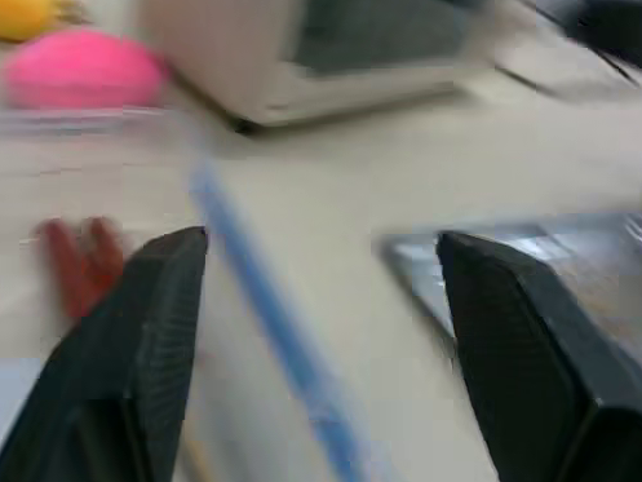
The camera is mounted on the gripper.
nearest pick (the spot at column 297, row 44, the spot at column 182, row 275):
The spot at column 182, row 275
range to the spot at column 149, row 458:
2.5 in
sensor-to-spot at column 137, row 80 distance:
13.7 in
